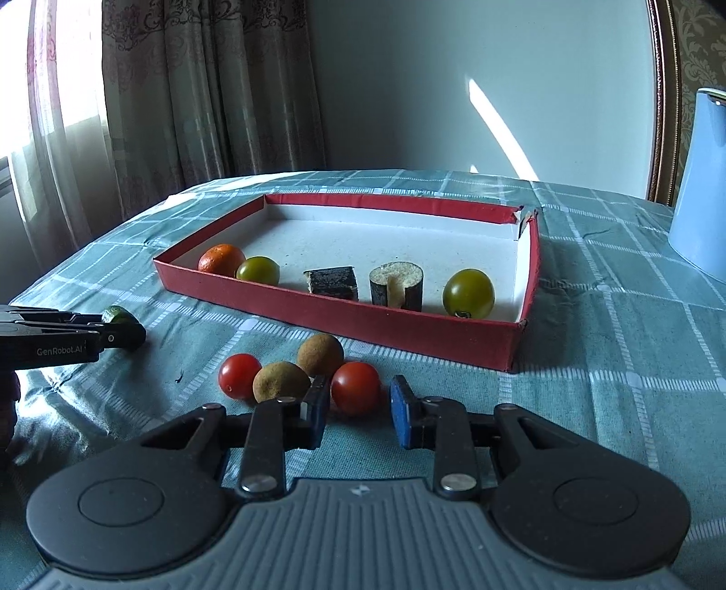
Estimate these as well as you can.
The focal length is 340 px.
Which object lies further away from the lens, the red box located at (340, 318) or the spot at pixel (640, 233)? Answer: spot at pixel (640, 233)
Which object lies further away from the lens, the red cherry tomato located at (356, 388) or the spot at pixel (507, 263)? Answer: spot at pixel (507, 263)
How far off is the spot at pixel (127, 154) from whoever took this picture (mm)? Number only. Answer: 739
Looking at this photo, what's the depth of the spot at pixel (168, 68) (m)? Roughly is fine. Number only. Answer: 0.70
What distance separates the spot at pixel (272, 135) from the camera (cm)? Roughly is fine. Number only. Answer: 115
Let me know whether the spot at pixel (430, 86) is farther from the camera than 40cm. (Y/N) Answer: Y
